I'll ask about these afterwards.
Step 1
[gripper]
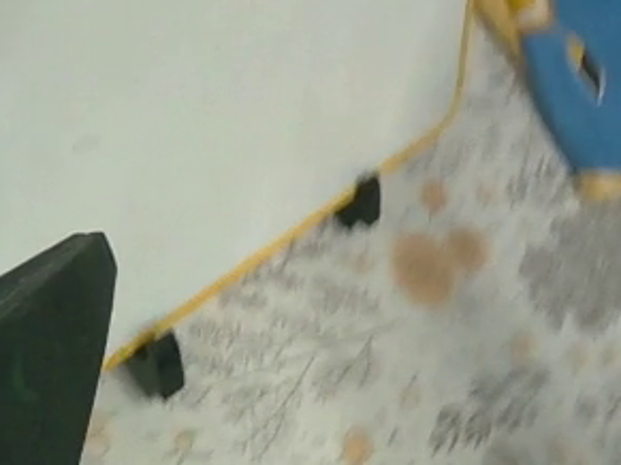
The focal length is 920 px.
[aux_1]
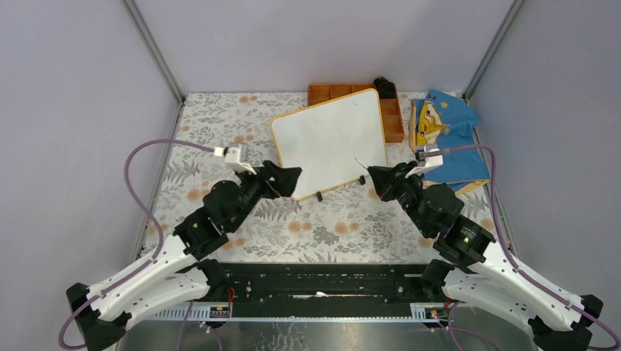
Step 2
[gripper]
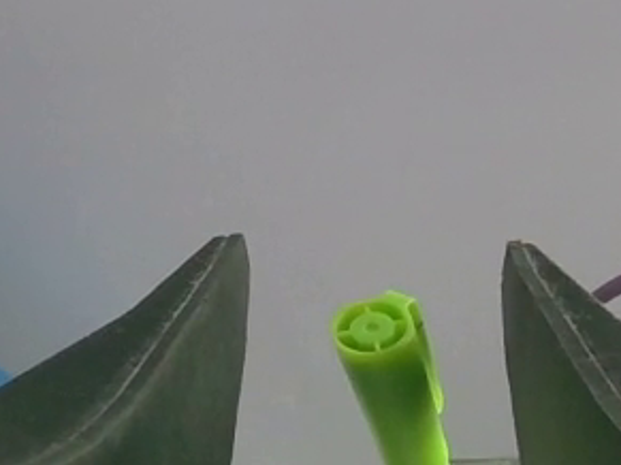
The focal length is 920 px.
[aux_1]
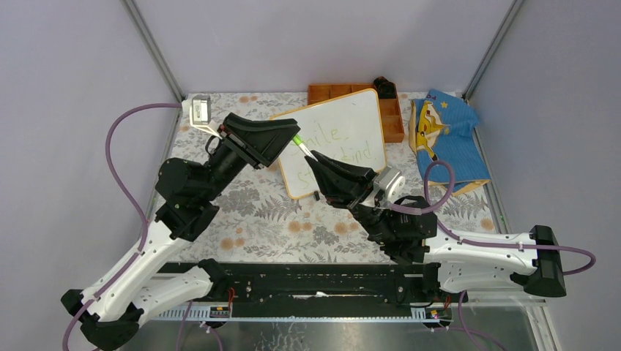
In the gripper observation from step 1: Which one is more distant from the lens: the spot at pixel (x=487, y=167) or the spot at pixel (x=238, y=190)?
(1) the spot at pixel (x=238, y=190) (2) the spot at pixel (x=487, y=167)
2
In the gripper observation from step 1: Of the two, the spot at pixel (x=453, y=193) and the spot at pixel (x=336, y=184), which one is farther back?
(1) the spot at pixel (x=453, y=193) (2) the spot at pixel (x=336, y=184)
1
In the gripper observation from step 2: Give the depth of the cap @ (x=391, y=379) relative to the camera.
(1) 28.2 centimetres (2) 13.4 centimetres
2
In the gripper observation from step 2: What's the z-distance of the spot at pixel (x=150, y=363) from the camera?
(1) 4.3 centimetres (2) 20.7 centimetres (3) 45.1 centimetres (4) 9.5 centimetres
4
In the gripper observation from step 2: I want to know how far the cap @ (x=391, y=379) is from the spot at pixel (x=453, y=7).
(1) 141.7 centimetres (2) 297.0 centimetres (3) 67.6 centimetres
3
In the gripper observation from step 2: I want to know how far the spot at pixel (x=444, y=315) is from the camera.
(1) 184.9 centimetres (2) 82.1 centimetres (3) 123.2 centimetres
2
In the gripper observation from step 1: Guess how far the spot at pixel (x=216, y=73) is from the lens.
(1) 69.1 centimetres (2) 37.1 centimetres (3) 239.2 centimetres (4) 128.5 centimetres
2
